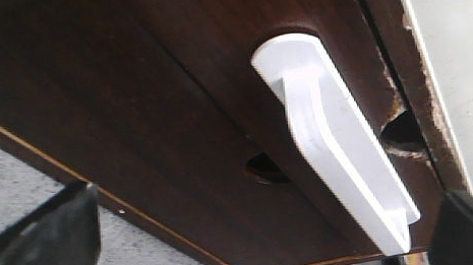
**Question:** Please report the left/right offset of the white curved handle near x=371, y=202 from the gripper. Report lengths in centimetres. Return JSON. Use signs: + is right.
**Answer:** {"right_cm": 4.9}

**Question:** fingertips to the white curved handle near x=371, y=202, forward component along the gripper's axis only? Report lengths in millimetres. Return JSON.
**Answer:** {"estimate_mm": 103}

